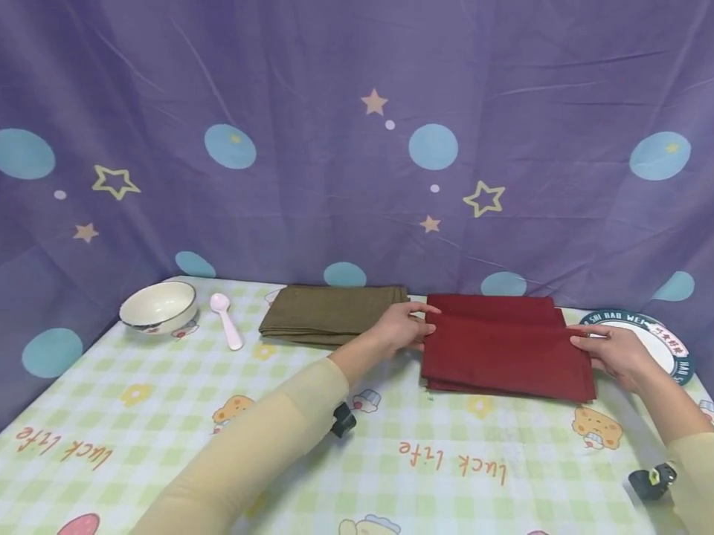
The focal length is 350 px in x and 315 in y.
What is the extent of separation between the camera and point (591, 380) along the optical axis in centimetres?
47.6

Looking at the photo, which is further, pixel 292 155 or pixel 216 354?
pixel 216 354

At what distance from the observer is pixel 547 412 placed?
47.8 centimetres

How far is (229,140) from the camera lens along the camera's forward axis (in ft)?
1.80

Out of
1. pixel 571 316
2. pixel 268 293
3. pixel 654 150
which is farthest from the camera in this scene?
pixel 268 293

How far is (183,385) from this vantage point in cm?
58.3

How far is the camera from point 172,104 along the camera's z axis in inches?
21.08

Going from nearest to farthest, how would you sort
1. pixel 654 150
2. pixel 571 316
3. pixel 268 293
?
pixel 654 150 → pixel 571 316 → pixel 268 293

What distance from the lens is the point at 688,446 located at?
1.057 ft

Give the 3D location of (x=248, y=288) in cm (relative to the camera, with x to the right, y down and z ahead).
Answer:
(-21.4, 4.7, 75.7)

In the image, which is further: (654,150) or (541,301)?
(541,301)

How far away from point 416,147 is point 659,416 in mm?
498

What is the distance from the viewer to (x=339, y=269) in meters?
0.70

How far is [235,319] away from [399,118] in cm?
47.3

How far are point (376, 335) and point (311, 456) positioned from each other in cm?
19.0

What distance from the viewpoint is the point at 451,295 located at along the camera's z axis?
667mm

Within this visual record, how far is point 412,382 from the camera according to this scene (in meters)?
0.54

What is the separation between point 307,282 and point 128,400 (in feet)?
1.10

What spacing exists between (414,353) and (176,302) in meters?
0.44

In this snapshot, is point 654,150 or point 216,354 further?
point 216,354

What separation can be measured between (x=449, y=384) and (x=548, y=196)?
359mm

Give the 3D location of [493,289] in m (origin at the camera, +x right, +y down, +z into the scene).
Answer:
(0.262, 0.047, 0.650)

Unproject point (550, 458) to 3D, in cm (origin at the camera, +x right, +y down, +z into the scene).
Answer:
(25.2, 28.0, 43.1)
